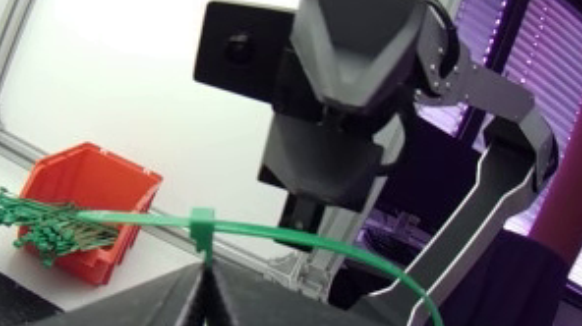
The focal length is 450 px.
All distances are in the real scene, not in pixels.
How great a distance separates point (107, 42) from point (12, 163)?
30.1cm

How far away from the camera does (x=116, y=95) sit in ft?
2.535

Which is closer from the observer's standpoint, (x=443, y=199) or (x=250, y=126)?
(x=250, y=126)

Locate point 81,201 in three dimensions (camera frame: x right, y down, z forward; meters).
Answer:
(-0.341, 0.065, 0.673)

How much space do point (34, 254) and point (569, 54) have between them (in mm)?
3144

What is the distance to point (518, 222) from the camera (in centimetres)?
249.3

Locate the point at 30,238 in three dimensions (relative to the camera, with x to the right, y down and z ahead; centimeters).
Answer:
(-24.9, 7.6, 37.4)

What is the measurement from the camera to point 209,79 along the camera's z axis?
217 millimetres

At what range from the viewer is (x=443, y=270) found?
1.369ft

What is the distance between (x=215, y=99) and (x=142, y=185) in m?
0.210

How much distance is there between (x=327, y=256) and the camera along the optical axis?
803 mm

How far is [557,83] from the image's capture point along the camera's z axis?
2.566 metres

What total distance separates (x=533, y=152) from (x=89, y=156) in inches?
24.71

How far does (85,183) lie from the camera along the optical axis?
2.200ft

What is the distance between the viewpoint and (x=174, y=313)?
6.7 centimetres

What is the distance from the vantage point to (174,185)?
2.643 ft

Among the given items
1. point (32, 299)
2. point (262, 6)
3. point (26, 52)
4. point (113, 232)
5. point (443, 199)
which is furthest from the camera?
point (443, 199)

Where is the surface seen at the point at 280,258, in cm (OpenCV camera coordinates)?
(-1.7, 18.0, 83.1)

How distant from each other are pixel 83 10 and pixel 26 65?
16.3 centimetres

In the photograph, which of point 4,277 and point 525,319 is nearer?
point 4,277

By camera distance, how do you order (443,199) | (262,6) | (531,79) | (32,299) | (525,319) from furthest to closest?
(531,79), (443,199), (525,319), (32,299), (262,6)

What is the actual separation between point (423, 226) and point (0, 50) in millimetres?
1767

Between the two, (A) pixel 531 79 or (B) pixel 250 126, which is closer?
(B) pixel 250 126
